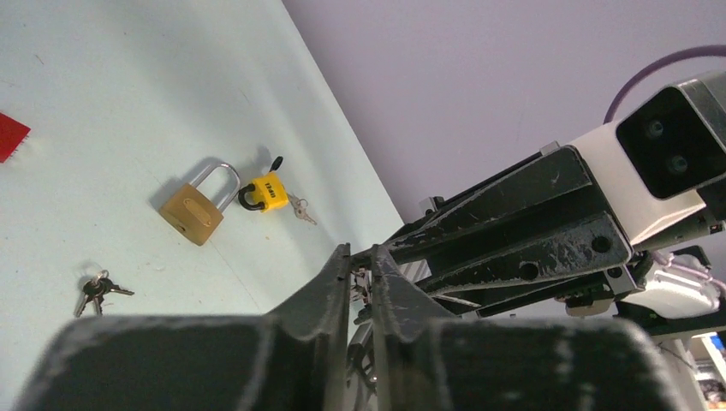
| lens-to-spot at pixel <586, 241> distance (millimetres) | 163 |
| nearest to cam (the brass padlock at <193, 214>|the small yellow padlock at <270, 190>) | brass padlock |
| depth reading for the spot at pixel <696, 331> (millimetres) | 410 |
| greater camera distance (the spot at pixel <354, 149>, the spot at pixel <309, 317>) | spot at pixel <354, 149> |
| the spot at pixel <278, 214> z distance from camera (millimetres) | 518 |
